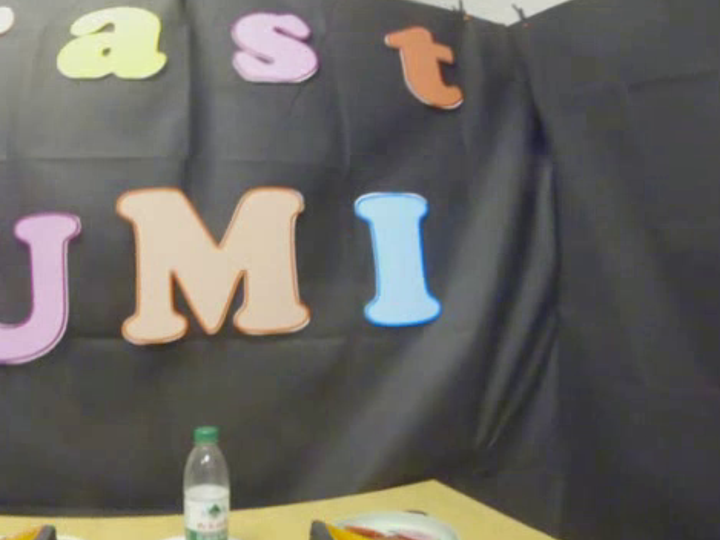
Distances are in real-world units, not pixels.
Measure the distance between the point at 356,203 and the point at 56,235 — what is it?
577 millimetres

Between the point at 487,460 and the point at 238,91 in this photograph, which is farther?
the point at 487,460

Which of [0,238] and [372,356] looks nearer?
[0,238]

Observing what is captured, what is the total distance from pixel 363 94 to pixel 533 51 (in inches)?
22.81

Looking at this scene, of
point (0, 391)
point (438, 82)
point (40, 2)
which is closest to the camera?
point (0, 391)

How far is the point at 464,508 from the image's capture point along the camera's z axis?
0.78m

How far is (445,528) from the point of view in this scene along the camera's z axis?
670 mm

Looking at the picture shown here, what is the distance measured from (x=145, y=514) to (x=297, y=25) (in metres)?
1.22

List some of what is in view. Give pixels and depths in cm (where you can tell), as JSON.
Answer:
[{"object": "water bottle", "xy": [206, 496]}, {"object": "dish", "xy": [410, 536], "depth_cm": 63.8}]

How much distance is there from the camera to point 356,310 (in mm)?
977

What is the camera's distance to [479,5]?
1.47m

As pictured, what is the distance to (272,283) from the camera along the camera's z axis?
91.2 cm

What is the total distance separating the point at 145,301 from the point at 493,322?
71.1 cm

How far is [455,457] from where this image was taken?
3.328 feet

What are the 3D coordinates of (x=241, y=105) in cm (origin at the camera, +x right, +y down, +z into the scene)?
(-21.0, -38.1, 93.8)

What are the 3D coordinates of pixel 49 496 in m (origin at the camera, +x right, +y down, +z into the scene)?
(-0.534, 0.470, 0.689)

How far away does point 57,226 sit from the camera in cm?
76.3

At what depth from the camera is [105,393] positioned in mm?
763
